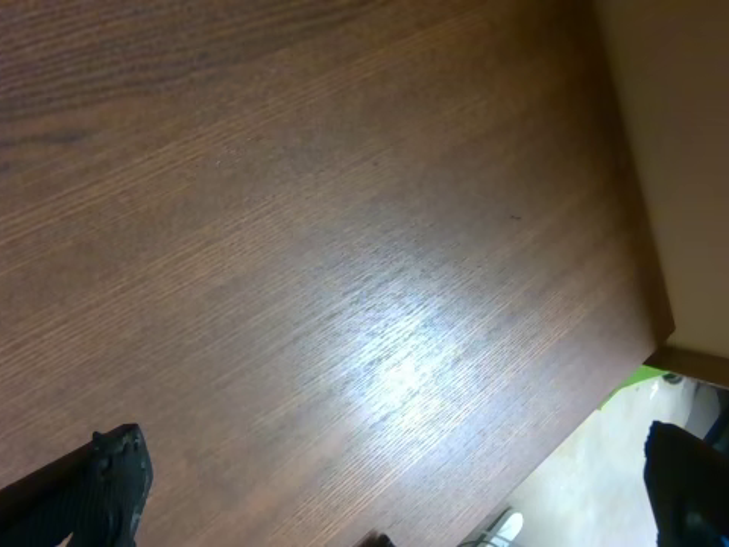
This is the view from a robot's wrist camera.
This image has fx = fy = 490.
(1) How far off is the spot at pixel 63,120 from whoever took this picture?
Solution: 24.1 centimeters
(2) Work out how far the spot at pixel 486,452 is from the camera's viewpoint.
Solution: 39.0 centimeters
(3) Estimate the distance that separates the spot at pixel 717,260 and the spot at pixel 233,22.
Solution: 42.1 centimeters
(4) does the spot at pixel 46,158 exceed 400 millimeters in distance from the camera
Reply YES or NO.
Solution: NO
